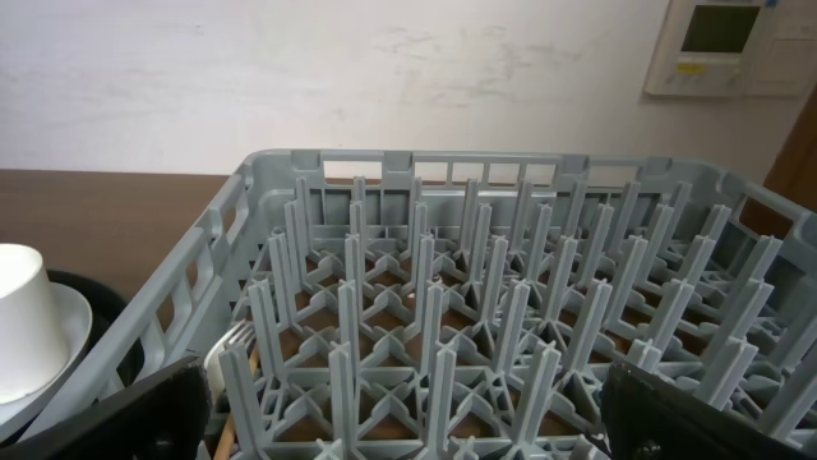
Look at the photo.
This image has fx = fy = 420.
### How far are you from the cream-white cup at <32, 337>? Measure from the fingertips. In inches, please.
Approx. 10.5 in.

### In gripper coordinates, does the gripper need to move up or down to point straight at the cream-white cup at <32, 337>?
Down.

